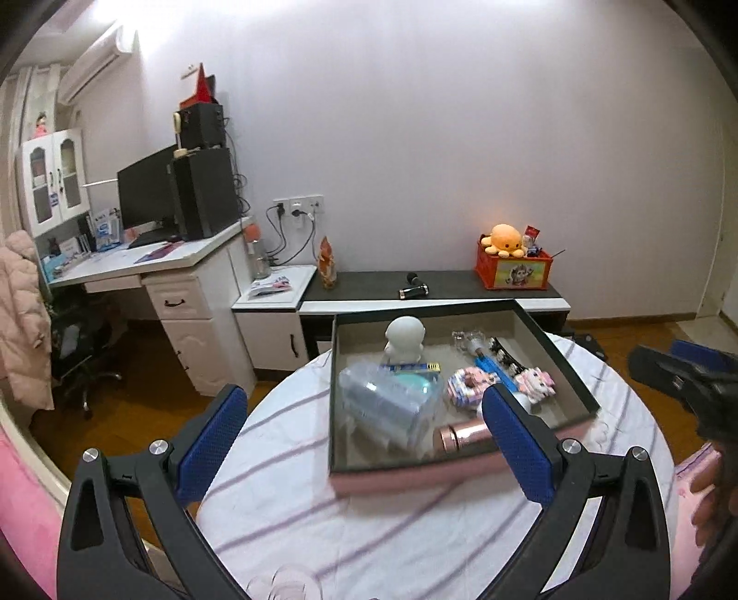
If the white figurine were perfectly sharp in this shot, would any blur on the rose-gold cylinder located at x=463, y=435 come from it being behind the focus or in front of the focus?
A: in front of the focus
B: behind the focus
=> A
Was the camera aimed too far left to have the dark-rimmed pink box located at x=568, y=373 centred?
A: no
B: yes
=> B
To centre the orange toy box located at x=512, y=267 by extending the frame, which side should I extend, right or left?
A: left
B: right
=> B
